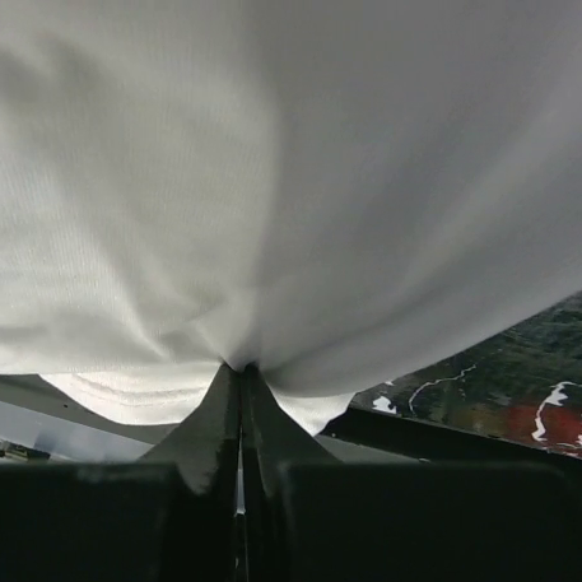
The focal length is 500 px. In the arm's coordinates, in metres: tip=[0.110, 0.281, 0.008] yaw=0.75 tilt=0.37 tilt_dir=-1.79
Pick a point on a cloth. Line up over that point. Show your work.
Cloth: at (111, 198)
Spot straight below the gripper: (241, 369)
Error right in the image ≈ -0.022 m
Error up in the image ≈ 0.074 m
Image right, in the arm's axes = (cos(yaw), sin(yaw)) = (cos(0.75), sin(0.75)) = (0.732, 0.682)
Image up, in the arm's axes = (-sin(yaw), cos(yaw)) = (-0.682, 0.732)
Move = error right × image right + error up × image up = -0.022 × (0.732, 0.682) + 0.074 × (-0.682, 0.732) = (-0.067, 0.039) m
New position = tip + move = (0.110, 0.281) + (-0.067, 0.039) = (0.043, 0.320) m
Distance to move = √((-0.067)² + 0.039²) = 0.078 m
Lined up before the move (within 0.02 m)? 0.078 ≥ 0.02, so no
